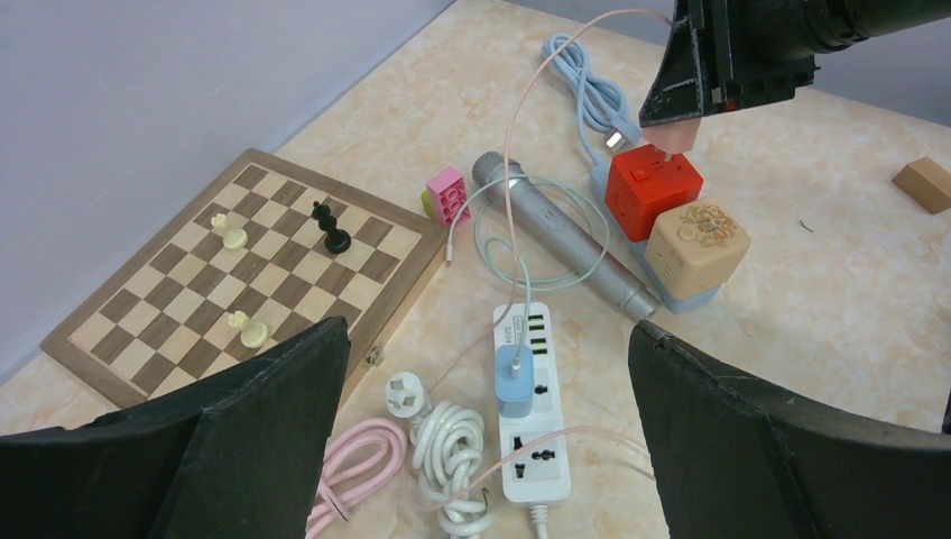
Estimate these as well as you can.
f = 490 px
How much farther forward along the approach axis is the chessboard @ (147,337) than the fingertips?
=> 15.8 cm
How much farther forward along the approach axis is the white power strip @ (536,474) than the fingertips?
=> 3.1 cm
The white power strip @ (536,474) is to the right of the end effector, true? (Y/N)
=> Y
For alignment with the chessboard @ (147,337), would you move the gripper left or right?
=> left
